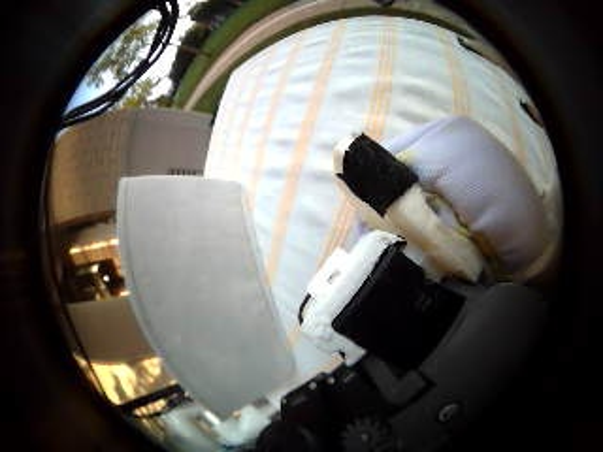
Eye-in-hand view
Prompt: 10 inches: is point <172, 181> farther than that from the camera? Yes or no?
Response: no

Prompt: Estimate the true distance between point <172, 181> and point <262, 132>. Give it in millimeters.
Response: About 127 millimeters, straight-line.

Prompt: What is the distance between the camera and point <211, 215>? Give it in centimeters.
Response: Point <211, 215> sits about 15.6 centimeters away.

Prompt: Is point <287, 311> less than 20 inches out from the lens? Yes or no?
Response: yes

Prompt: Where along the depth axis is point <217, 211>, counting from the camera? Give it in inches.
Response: Close to 6.4 inches.

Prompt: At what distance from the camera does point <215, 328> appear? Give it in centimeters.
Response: I'd say 12.0 centimeters.

